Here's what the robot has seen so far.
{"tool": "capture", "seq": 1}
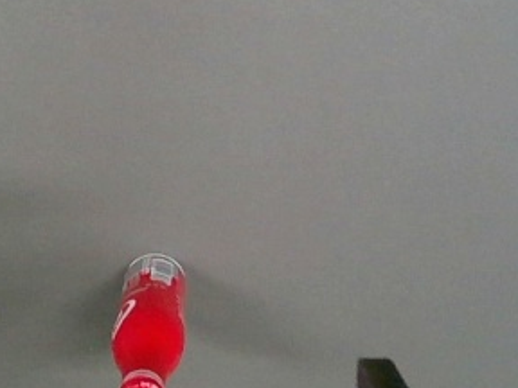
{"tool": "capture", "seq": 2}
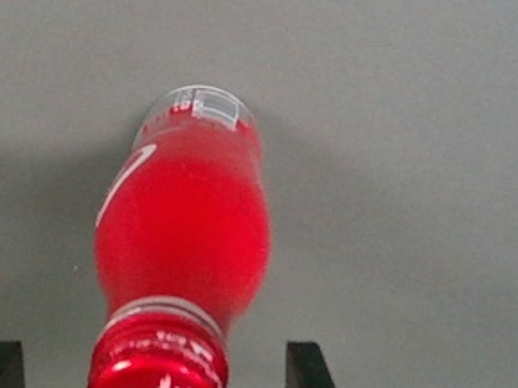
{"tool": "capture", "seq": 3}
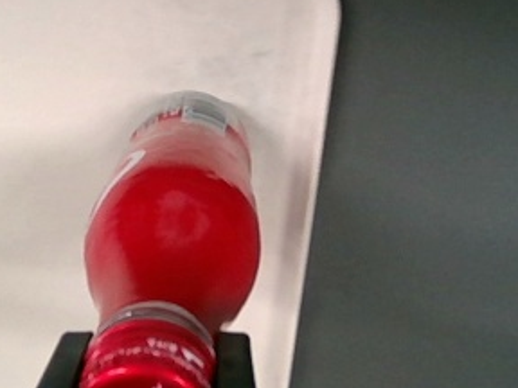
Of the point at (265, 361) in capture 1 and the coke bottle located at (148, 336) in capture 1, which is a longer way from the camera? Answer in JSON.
{"value": "point at (265, 361) in capture 1"}

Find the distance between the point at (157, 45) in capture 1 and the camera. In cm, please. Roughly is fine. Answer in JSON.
{"value_cm": 54}

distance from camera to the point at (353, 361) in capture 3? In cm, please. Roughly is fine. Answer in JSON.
{"value_cm": 33}

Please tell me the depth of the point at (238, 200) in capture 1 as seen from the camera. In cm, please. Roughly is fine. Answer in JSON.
{"value_cm": 59}

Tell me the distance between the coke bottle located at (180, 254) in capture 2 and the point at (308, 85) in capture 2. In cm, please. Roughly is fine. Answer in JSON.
{"value_cm": 14}

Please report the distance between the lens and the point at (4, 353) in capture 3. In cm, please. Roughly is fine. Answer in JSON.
{"value_cm": 32}

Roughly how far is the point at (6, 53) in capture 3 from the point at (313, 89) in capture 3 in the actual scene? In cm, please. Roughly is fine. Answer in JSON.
{"value_cm": 14}

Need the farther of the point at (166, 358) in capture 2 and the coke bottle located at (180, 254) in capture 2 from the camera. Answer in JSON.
{"value": "coke bottle located at (180, 254) in capture 2"}

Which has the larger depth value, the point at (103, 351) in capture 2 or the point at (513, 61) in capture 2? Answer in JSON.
{"value": "point at (513, 61) in capture 2"}

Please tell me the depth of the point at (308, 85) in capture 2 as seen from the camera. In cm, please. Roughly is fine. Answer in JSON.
{"value_cm": 30}

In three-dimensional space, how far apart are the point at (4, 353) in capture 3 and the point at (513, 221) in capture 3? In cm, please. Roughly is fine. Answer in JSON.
{"value_cm": 24}

